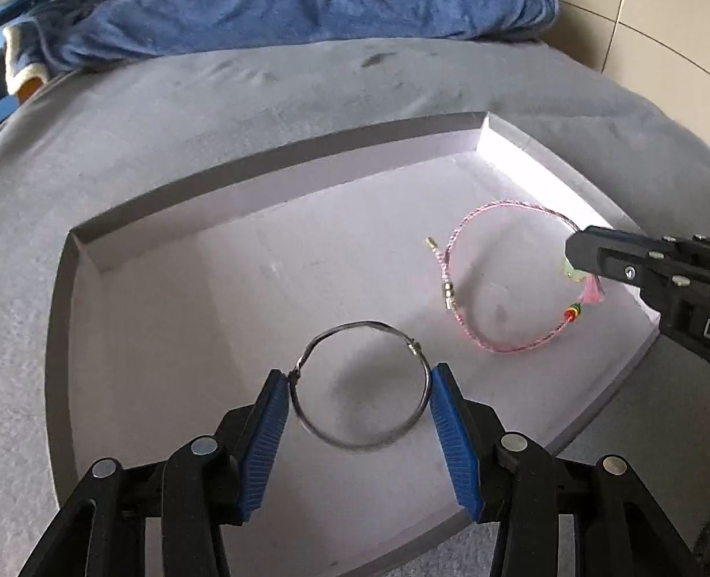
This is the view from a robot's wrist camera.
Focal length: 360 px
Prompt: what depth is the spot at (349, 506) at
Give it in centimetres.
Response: Depth: 10.8 centimetres.

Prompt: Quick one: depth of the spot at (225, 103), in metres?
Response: Around 0.327 metres.

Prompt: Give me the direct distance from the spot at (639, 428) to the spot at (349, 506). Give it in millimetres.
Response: ~139 millimetres

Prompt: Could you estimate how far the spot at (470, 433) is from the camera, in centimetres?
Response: I'd estimate 8.0 centimetres.

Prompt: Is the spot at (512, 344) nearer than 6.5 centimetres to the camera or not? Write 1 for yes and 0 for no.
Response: 0

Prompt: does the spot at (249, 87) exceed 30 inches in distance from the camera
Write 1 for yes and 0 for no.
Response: 0

